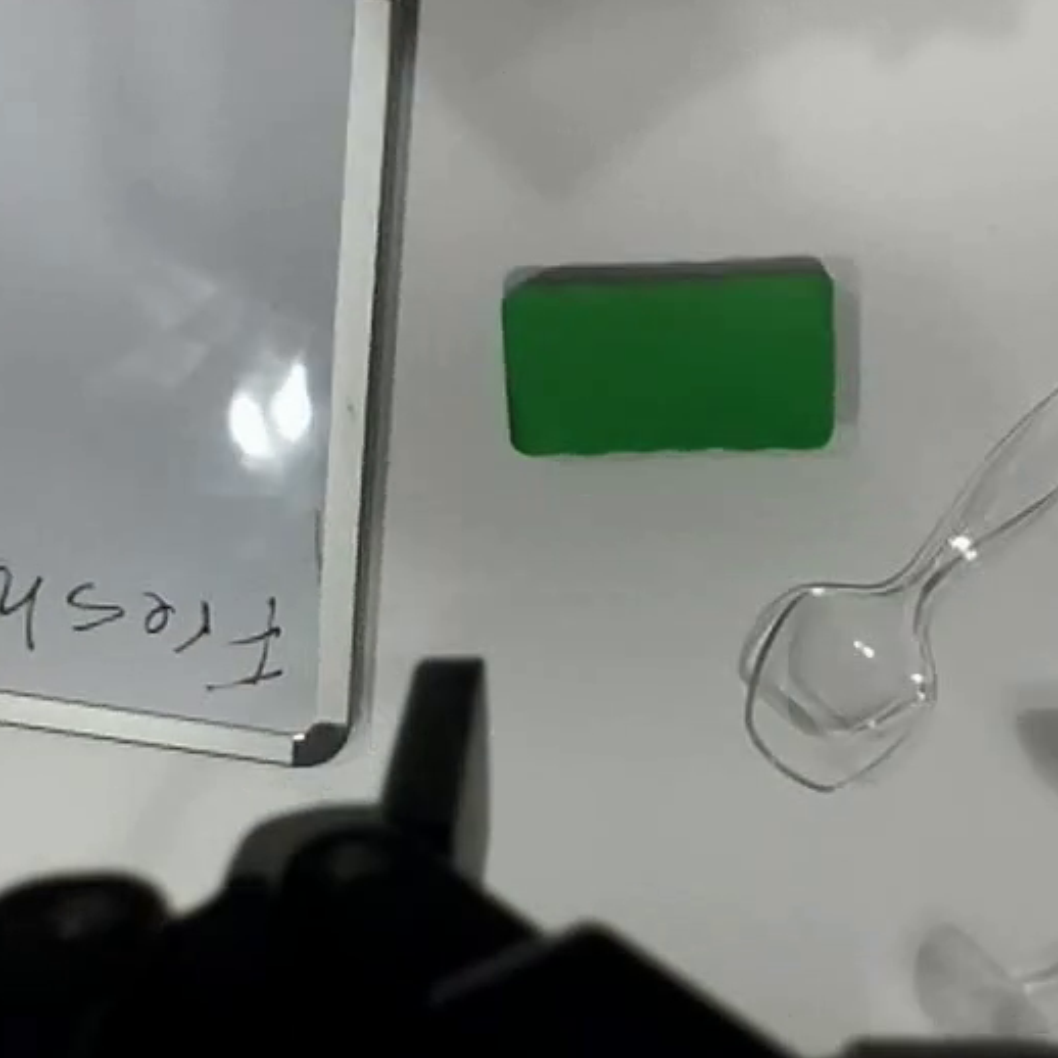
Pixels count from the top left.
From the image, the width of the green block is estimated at 5.7 centimeters.
